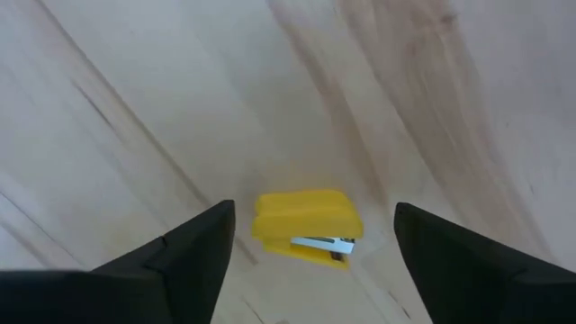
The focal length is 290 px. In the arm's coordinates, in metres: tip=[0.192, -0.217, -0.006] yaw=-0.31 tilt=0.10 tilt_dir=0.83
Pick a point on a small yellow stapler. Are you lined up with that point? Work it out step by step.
Small yellow stapler: pixel (306, 220)
Spot straight below the gripper: (316, 213)
Gap right in the picture ≈ -0.005 m
Gap up in the picture ≈ 0.004 m
Picture right, in the arm's axes = (cos(yaw), sin(yaw)) = (cos(-0.31), sin(-0.31)) = (0.952, -0.305)
Picture up, in the arm's axes = (-sin(yaw), cos(yaw)) = (0.305, 0.952)
Move = gap right · picture right + gap up · picture up = -0.005 · (0.952, -0.305) + 0.004 · (0.305, 0.952) = (-0.004, 0.005) m
Goal = tip + move = (0.192, -0.217) + (-0.004, 0.005) = (0.188, -0.212) m
Length of the move = √((-0.004)² + 0.005²) = 0.006 m
Lined up (within 0.02 m)? 0.006 < 0.02, so yes
